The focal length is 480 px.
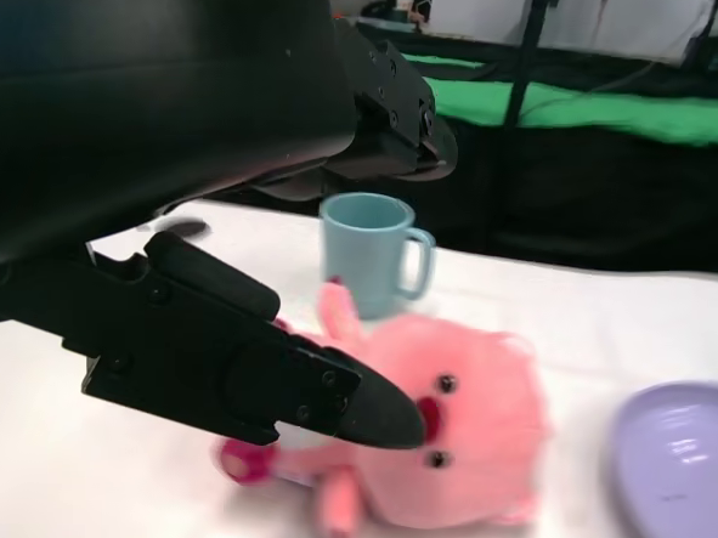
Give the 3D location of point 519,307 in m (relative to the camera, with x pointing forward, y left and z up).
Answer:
(0.480, -0.161, -0.039)

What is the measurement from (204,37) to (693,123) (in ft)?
2.931

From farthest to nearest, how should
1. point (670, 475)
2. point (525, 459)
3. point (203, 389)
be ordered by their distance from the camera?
point (670, 475)
point (525, 459)
point (203, 389)

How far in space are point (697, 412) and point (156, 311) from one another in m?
0.407

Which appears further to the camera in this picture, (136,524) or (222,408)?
(136,524)

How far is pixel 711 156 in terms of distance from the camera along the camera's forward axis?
73.0 cm

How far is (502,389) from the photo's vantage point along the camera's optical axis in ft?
0.860

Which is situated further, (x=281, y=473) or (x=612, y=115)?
(x=612, y=115)

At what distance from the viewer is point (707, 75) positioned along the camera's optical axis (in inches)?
39.32

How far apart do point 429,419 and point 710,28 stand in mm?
1251

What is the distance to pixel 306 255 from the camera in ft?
1.778

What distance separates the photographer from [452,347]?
267 mm

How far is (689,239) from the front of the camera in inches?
30.78

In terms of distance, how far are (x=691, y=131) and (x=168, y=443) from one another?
2.695ft

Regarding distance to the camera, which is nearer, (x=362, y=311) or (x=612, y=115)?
(x=362, y=311)

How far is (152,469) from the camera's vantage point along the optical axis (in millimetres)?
301

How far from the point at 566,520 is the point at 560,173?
2.090 ft

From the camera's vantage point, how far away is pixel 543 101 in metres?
0.778

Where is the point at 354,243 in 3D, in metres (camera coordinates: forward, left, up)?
(0.414, 0.004, 0.022)

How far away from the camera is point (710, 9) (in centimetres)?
104.5

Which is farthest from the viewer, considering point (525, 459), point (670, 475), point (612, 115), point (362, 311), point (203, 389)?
point (612, 115)

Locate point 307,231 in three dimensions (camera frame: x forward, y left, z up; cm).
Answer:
(59.3, 6.2, 4.6)
